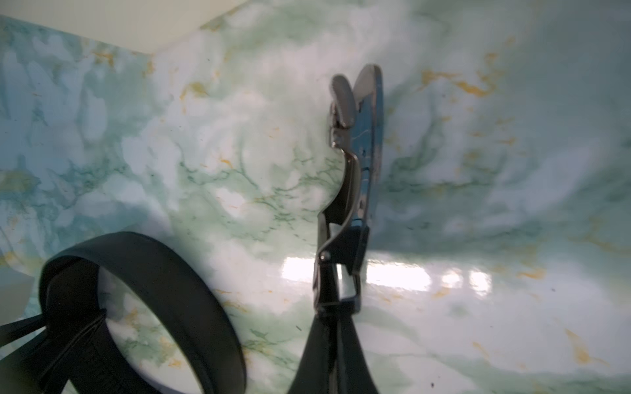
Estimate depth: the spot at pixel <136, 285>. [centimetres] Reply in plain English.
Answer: Depth: 14.2 centimetres.
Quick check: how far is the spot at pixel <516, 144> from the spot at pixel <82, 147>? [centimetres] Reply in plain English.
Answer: Somewhere around 28.1 centimetres.
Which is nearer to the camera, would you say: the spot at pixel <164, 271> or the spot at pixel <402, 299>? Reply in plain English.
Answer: I'd say the spot at pixel <402, 299>.
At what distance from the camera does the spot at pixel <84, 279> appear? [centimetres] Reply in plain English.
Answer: Close to 19.7 centimetres.
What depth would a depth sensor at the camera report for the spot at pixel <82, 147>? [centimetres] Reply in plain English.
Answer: Estimated at 17.2 centimetres.
